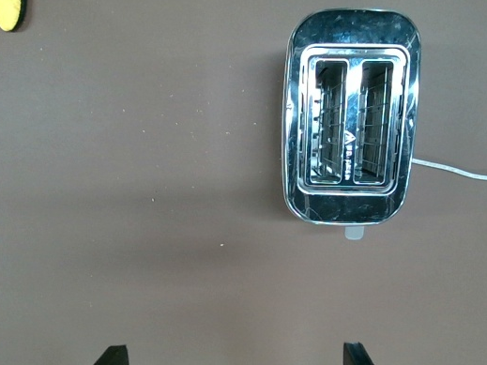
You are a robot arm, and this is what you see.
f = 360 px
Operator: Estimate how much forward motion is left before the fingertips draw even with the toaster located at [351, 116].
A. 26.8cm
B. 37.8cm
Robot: A. 26.8cm
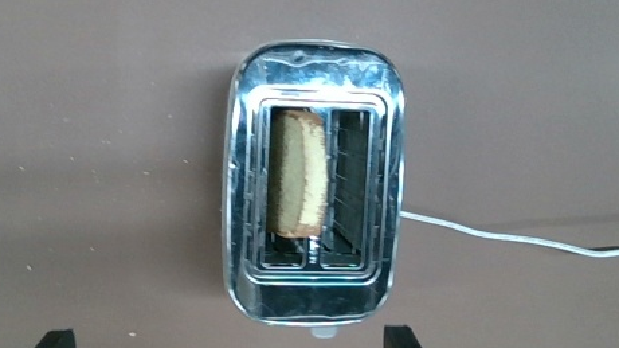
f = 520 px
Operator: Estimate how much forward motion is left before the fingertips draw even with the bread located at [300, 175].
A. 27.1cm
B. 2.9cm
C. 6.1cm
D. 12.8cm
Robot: A. 27.1cm
